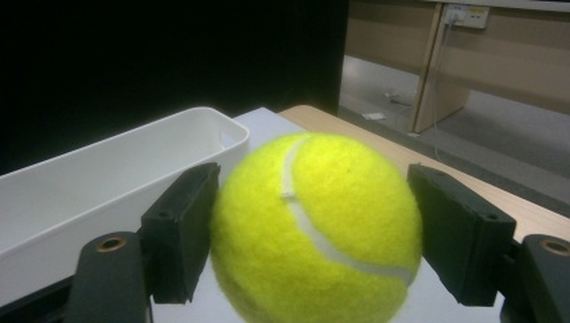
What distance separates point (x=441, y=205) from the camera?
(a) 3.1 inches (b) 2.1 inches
a
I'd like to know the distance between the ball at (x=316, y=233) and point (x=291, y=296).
0.6 inches.
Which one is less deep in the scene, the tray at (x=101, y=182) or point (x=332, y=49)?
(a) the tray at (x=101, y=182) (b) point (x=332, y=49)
a
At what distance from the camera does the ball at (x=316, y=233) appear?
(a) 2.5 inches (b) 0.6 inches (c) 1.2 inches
a
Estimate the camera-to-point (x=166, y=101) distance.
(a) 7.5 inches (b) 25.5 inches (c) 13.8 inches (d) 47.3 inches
d
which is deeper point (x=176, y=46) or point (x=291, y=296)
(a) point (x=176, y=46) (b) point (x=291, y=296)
a
